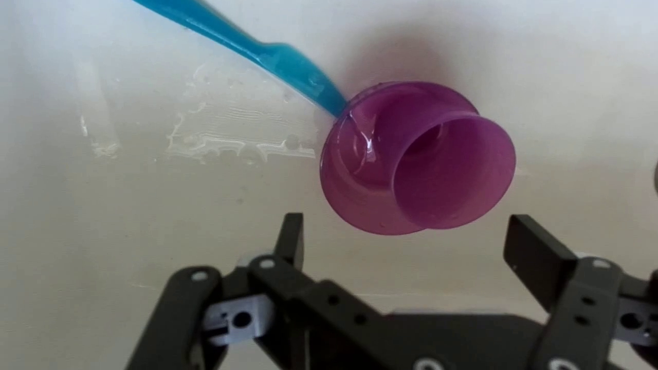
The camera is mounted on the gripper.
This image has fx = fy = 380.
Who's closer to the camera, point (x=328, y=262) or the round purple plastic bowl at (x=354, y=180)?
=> the round purple plastic bowl at (x=354, y=180)
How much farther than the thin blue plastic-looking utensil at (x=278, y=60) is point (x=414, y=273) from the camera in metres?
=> 0.113 metres
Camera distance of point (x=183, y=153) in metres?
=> 0.299 metres
